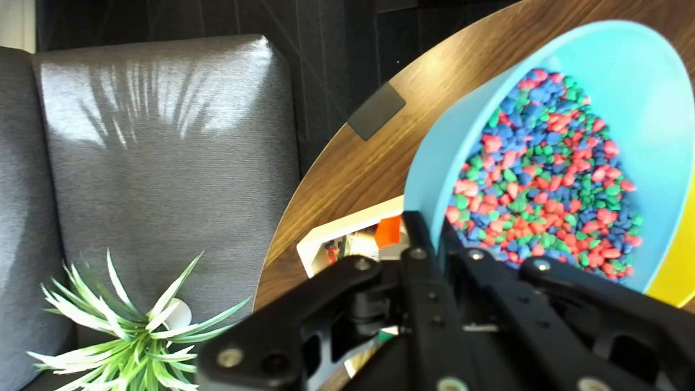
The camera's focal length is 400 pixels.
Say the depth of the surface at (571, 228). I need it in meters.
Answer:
0.219m.
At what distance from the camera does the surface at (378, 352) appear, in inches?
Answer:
3.5in.
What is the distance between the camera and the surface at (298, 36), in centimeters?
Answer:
129.7cm.
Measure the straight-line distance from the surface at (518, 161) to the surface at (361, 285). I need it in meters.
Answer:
0.140m.
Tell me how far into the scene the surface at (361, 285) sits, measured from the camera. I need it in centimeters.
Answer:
11.2cm.
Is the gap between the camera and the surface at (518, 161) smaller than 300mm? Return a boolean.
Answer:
True
